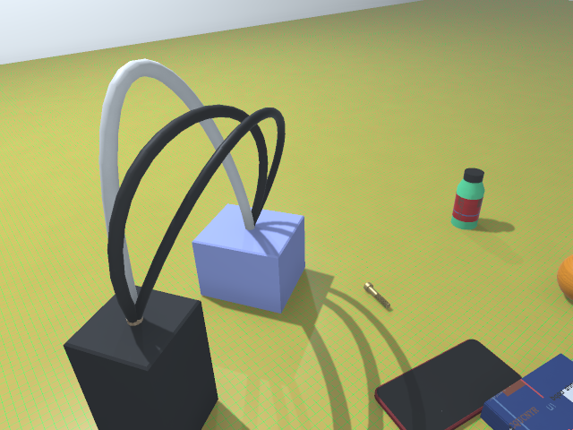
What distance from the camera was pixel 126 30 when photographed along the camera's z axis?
2.33 meters

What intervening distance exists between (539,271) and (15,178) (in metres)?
1.04

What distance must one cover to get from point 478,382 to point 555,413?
74 mm

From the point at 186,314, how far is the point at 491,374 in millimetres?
341

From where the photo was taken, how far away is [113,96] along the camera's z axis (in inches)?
12.76

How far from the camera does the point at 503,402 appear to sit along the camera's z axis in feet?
1.45

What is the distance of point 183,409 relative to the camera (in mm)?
406

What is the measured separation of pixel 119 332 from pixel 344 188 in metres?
0.60

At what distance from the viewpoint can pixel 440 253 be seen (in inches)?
27.38

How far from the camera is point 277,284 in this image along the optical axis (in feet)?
1.85

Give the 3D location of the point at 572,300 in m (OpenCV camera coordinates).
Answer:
(0.378, 0.113, 0.586)

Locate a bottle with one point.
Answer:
(468,200)

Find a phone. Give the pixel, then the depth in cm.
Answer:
[446,388], 47.5 cm

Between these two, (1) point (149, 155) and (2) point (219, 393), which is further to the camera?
(2) point (219, 393)

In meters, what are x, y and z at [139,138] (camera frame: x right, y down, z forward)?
(-0.389, -0.202, 1.170)

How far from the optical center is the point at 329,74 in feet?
5.50

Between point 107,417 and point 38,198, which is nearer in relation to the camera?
point 107,417

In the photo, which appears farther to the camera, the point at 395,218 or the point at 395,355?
the point at 395,218

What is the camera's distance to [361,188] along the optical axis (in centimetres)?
88.8
